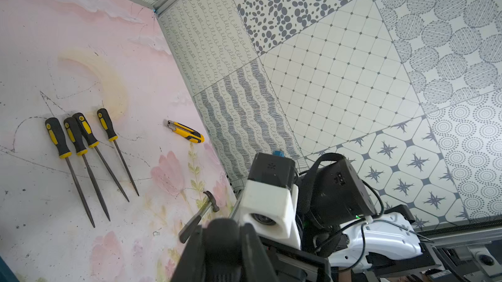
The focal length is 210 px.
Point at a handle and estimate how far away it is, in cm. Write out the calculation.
Position in the image: (51, 124)
Opposite edges: (50, 118), (66, 157)
Span in the image = √((66 - 50)² + (157 - 118)²) = 42 px
Physical span ≈ 6.2 cm
Distance from the camera = focal length · physical span / span in the image = 210 · 6.2 / 42 = 31.0 cm
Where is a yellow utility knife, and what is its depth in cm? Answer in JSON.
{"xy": [190, 134], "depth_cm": 62.9}
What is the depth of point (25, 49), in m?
0.345
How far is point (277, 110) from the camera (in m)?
0.720
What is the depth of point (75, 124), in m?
0.352
